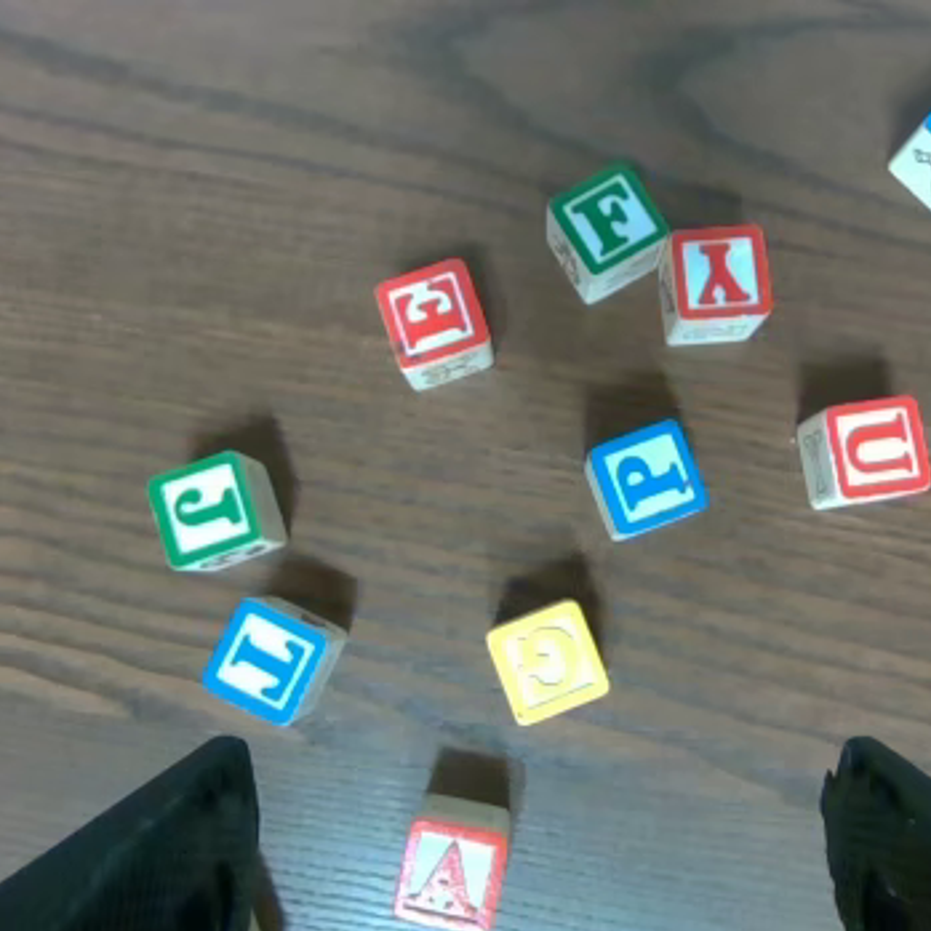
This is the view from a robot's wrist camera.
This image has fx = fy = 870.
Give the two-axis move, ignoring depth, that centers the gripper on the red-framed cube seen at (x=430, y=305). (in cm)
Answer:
Go 3.2 centimetres to the left and 0.1 centimetres up.
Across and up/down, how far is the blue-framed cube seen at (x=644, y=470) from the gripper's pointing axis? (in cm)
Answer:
The alignment correction needed for the blue-framed cube seen at (x=644, y=470) in the end effector's frame is 3.5 centimetres to the right and 4.3 centimetres down.
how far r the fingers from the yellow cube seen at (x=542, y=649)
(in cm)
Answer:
16.8 centimetres.
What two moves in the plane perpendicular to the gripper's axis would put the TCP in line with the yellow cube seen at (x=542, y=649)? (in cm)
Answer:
The alignment correction needed for the yellow cube seen at (x=542, y=649) in the gripper frame is 0.3 centimetres to the right and 8.9 centimetres down.
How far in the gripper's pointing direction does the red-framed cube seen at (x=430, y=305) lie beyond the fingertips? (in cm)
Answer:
Approximately 20.1 centimetres.
